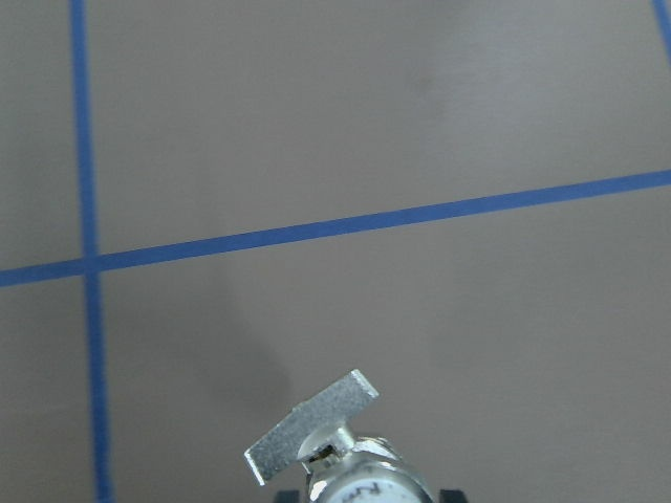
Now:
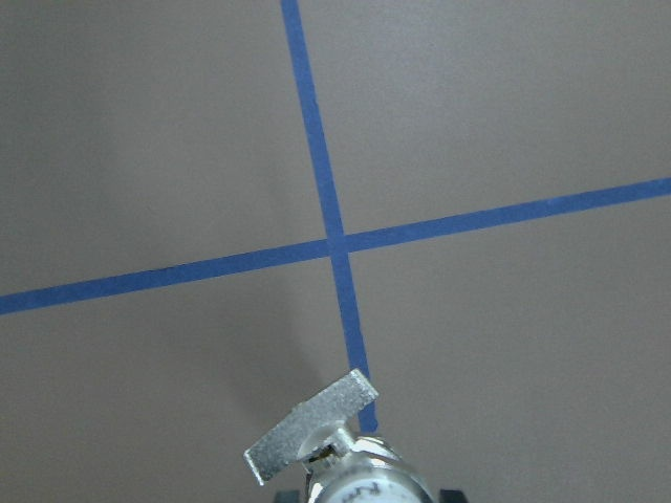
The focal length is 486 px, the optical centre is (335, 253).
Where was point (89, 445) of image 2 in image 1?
[511, 332]
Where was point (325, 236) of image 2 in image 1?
out of view
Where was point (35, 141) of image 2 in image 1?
[446, 81]
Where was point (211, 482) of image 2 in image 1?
[615, 365]
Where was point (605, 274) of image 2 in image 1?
out of view
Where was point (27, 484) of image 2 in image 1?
[462, 363]
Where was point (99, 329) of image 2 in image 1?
[511, 235]
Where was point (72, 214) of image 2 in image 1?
[482, 140]
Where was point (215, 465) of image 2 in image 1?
[617, 351]
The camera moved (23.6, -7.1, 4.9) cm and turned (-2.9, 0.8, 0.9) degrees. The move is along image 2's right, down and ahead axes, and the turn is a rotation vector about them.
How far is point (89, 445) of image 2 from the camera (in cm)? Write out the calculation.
In image 1: (511, 332)
Lens distortion: small
Without the rotation = (511, 332) rotated by (2.9, -0.8, -0.9) degrees = (503, 304)
Disparity in x = 503 - 89 = 414 px
Pixels from centre = 503 - 335 = 168 px
Depth = (focal length * move right - pixels from centre * move ahead) / disparity = (486 * 23.6 - 168 * 4.9) / 414 = (11469.6 - 823.2) / 414 = 10646.4 / 414 = 25.7 cm
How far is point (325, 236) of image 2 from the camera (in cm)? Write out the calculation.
In image 1: out of view, so can't triangulate
Estimated depth: about 27.4 cm
